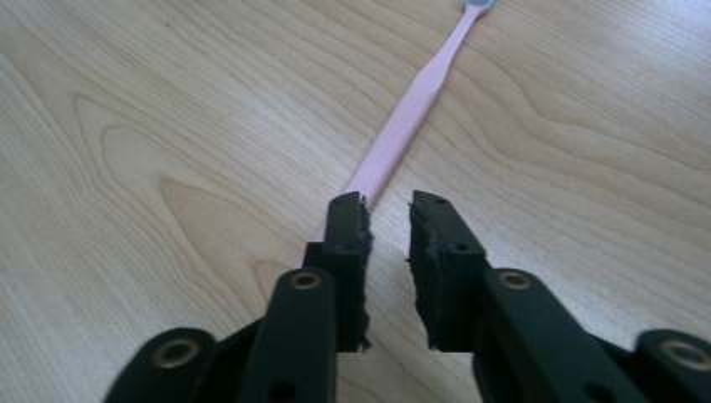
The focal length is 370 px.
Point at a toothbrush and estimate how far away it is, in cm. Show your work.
Pixel: (406, 120)
Edge pixels: (406, 90), (431, 105)
Size in the image = sqrt((431 - 406)^2 + (105 - 90)^2) = 29 px
Actual size: about 1.3 cm
Depth = focal length * actual size / size in the image = 370 * 1.3 / 29 = 16.6 cm
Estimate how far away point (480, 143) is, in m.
0.148
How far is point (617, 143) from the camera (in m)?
0.144
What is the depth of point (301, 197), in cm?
14.5
